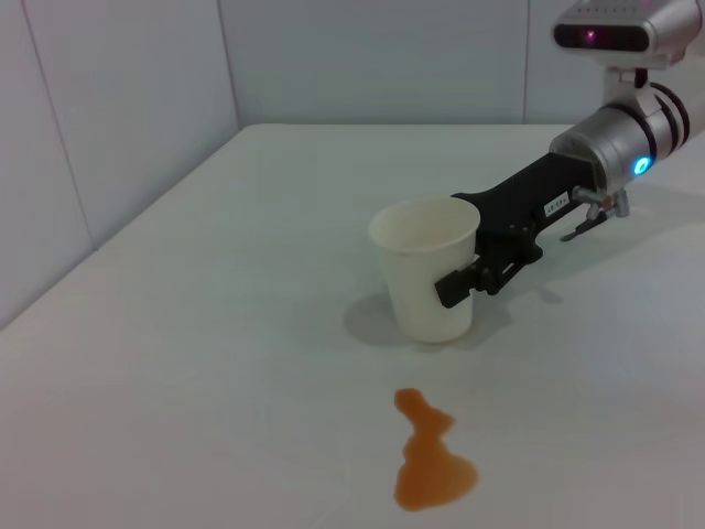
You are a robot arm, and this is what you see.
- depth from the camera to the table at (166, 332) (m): 0.495
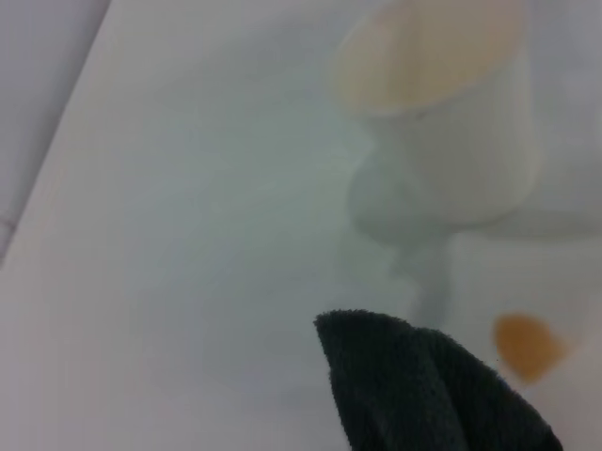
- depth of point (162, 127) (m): 0.403
